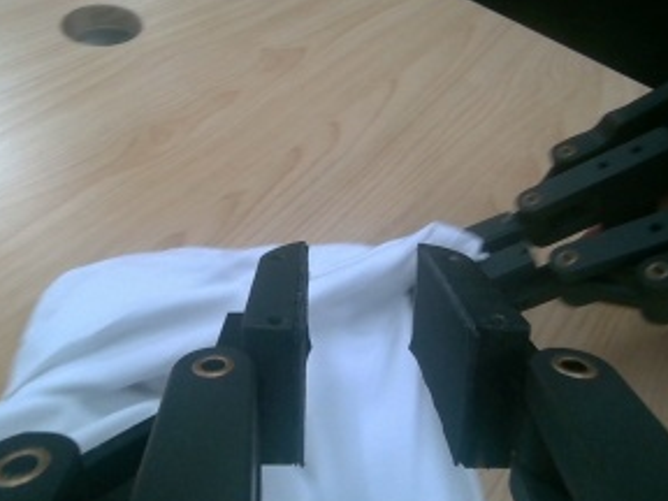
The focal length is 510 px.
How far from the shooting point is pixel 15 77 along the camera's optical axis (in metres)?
0.27

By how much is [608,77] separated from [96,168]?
35.9cm

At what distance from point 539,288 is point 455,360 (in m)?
0.09

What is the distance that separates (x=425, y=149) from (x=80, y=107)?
193 mm

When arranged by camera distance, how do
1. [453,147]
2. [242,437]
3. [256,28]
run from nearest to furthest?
1. [242,437]
2. [453,147]
3. [256,28]

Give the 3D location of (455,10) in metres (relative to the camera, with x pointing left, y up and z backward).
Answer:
(-0.097, 0.192, -0.407)

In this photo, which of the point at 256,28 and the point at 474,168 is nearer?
the point at 474,168

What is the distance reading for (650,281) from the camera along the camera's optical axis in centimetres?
13.9

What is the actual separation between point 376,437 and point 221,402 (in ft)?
0.39

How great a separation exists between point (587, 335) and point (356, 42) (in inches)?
9.52

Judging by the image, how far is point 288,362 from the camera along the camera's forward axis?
0.239ft

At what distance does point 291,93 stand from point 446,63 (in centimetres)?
12.2

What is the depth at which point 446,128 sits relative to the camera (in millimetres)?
310

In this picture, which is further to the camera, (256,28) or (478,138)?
(256,28)

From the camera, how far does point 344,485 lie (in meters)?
0.16

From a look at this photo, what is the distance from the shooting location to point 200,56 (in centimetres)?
31.4

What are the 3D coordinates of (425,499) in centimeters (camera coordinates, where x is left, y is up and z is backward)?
(-2.9, -8.0, -16.1)

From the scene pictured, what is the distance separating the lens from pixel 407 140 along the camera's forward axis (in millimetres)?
297

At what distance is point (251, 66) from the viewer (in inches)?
12.46

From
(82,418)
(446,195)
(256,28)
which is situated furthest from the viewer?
(256,28)

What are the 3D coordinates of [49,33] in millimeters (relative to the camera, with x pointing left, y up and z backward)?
(175, 134, -305)

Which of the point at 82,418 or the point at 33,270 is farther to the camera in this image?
the point at 33,270

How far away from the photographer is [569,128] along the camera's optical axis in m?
0.33
